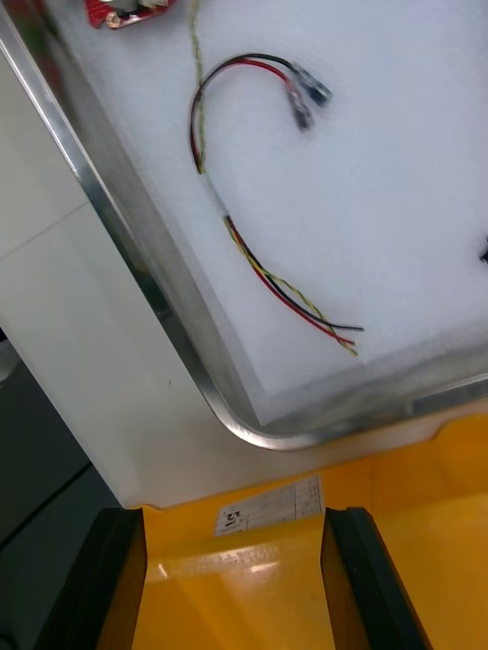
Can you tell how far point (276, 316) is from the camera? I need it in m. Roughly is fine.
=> 0.22 metres.
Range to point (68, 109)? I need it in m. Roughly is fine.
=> 0.19 metres.
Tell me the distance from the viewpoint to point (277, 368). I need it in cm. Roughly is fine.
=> 23 centimetres.
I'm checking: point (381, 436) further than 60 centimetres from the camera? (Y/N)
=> N.
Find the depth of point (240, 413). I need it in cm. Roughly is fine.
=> 22 centimetres.
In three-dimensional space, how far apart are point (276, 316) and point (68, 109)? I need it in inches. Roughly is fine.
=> 6 inches.
